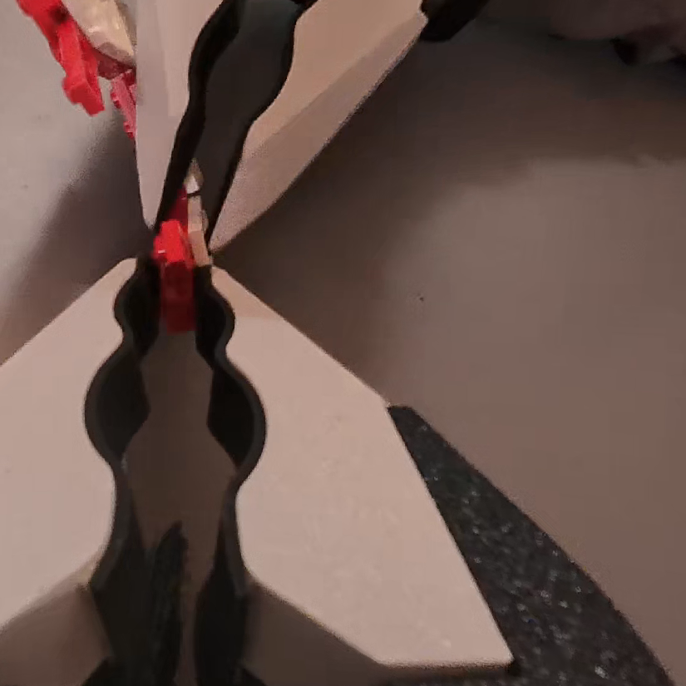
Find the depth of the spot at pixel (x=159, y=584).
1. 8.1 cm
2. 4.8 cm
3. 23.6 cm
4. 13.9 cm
4. 13.9 cm

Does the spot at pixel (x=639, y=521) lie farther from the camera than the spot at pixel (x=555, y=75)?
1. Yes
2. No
2. No

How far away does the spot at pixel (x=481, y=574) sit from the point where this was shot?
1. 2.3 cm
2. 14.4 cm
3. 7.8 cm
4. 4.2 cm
3. 7.8 cm

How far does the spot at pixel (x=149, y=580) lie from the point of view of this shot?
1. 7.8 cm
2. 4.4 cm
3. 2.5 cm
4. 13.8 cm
4. 13.8 cm

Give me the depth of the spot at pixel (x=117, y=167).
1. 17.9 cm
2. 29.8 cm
1. 17.9 cm

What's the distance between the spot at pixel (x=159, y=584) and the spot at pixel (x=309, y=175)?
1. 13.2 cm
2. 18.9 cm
1. 13.2 cm

